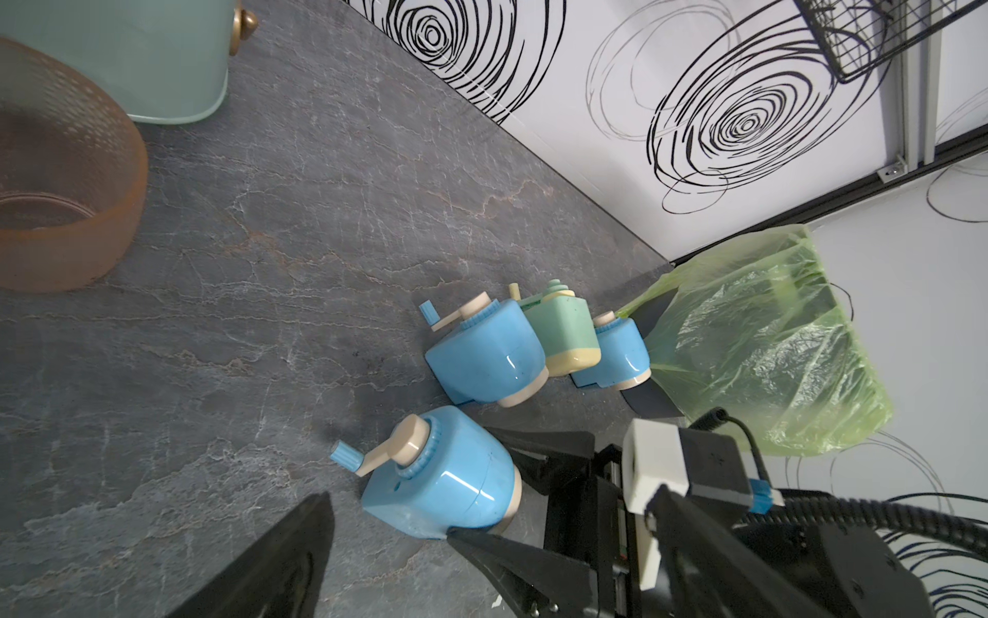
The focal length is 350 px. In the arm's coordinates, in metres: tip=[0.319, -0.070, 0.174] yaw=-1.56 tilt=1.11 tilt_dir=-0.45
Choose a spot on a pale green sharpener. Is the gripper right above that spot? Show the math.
Pale green sharpener: at (564, 331)
Going straight down, the gripper lands at: (304, 501)
Gap right in the picture ≈ 0.171 m
Gap up in the picture ≈ 0.128 m
Picture right, in the arm's axes = (cos(yaw), sin(yaw)) = (cos(-1.56), sin(-1.56)) = (0.011, -1.000)
Picture up, in the arm's axes = (-sin(yaw), cos(yaw)) = (1.000, 0.011)
Move = gap right * picture right + gap up * picture up = 0.171 * (0.011, -1.000) + 0.128 * (1.000, 0.011) = (0.130, -0.170) m
New position = tip + move = (0.319, -0.070) + (0.130, -0.170) = (0.449, -0.240) m
Length of the move = sqrt(0.130^2 + (-0.170)^2) = 0.214 m
Lined up (within 0.02 m)? 0.214 >= 0.02, so no
